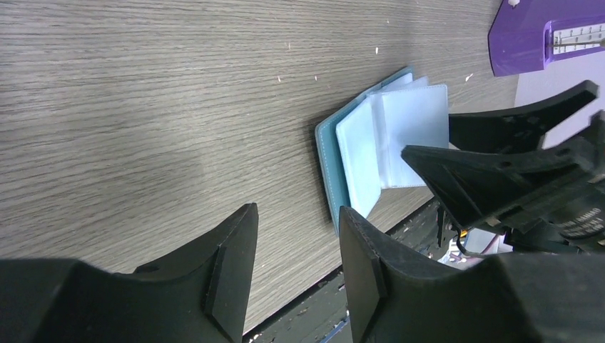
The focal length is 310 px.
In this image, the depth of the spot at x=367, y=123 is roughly 259 millimeters.
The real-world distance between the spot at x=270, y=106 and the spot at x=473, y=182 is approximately 163 millimeters.
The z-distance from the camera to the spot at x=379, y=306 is 71 millimeters.
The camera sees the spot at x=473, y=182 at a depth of 234 millimeters.
